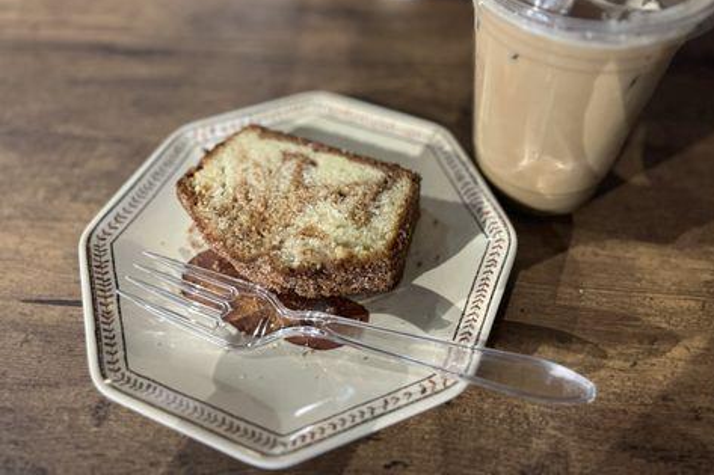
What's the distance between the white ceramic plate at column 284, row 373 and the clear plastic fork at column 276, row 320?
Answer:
0.020 meters.
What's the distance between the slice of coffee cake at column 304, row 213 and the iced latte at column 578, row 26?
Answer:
0.121 meters.
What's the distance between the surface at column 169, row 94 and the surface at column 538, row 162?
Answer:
0.178 meters.
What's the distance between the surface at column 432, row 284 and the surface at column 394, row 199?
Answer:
0.035 meters.
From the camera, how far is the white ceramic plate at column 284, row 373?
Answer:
0.339 meters.
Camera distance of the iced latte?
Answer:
0.322 meters.
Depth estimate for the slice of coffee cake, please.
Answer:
0.362 meters.
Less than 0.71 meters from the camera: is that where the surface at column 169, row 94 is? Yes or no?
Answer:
Yes.
